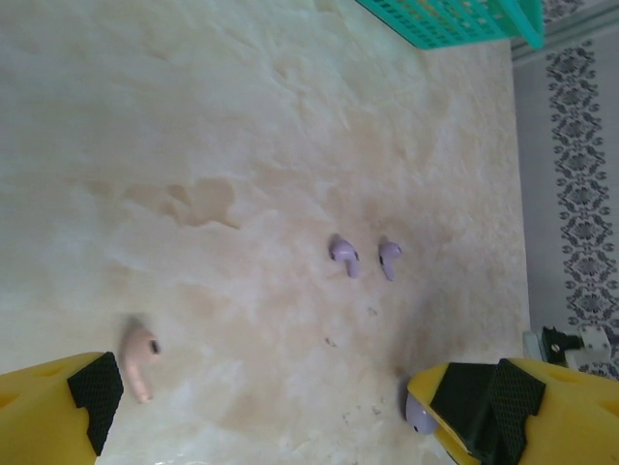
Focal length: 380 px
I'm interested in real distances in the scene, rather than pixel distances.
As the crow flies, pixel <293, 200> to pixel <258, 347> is 9 cm.
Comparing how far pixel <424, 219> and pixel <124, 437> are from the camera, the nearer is pixel <124, 437>.
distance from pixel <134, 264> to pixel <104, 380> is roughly 9 cm
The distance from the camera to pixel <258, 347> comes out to 22 cm.
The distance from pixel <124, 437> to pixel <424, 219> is 31 cm.
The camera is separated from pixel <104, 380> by 9 cm.
